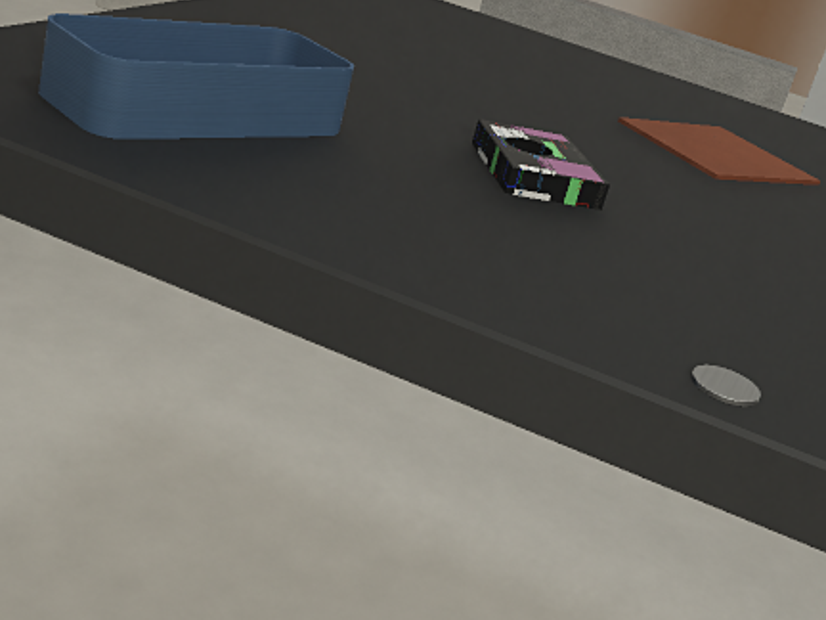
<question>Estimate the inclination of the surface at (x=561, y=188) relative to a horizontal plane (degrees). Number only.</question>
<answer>90</answer>
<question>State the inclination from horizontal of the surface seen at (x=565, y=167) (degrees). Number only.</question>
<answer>1</answer>
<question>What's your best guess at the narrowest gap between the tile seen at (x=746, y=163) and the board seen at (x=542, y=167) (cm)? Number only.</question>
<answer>10.0</answer>
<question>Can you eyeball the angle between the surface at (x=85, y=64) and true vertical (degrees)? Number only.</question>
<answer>0</answer>
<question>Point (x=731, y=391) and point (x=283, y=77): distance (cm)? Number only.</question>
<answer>23.5</answer>
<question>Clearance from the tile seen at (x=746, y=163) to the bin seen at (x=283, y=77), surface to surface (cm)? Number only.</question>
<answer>21.7</answer>
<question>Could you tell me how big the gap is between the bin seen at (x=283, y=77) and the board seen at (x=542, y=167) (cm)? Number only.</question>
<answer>7.0</answer>
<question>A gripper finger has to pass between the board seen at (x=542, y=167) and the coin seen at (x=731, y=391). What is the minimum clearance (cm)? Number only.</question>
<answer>14.9</answer>
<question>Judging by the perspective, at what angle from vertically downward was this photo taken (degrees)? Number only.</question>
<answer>66</answer>
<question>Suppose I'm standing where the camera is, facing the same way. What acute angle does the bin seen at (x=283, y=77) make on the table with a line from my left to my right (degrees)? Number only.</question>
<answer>41</answer>
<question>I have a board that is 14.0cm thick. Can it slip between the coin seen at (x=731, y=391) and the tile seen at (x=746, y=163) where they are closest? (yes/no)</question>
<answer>yes</answer>
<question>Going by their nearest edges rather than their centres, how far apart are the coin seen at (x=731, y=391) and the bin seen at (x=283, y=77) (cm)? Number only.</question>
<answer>21.6</answer>
